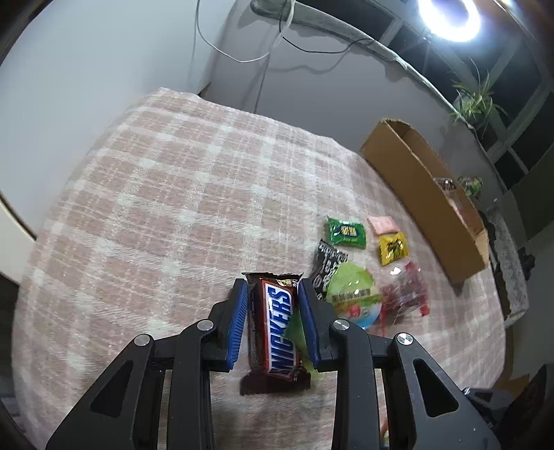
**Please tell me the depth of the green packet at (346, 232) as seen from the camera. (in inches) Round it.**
7 in

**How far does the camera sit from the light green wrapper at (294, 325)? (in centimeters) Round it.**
11 cm

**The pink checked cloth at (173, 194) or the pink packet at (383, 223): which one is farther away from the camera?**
the pink packet

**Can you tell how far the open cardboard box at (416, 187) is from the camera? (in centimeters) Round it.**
23 cm

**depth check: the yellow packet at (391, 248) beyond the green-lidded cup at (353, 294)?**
yes

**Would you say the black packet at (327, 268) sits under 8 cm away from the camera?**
no

